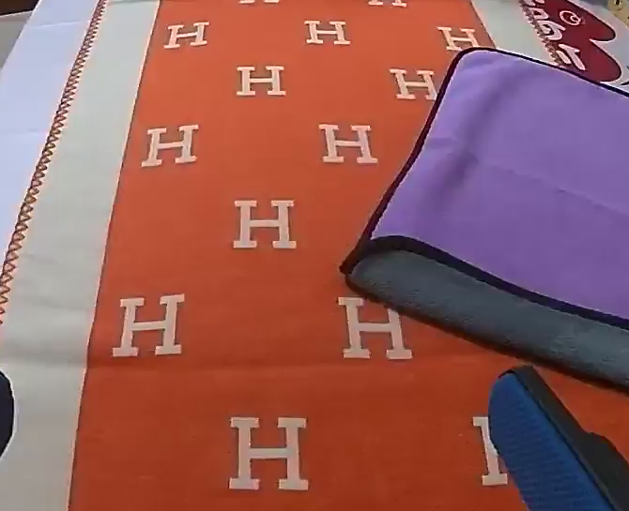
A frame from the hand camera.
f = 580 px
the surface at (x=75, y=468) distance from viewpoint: 316 millimetres
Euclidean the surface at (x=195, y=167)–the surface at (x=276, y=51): 180 millimetres
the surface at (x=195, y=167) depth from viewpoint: 465 millimetres
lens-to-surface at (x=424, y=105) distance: 523 millimetres
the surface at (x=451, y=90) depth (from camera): 526 millimetres
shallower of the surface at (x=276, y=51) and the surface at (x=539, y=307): The surface at (x=539, y=307)
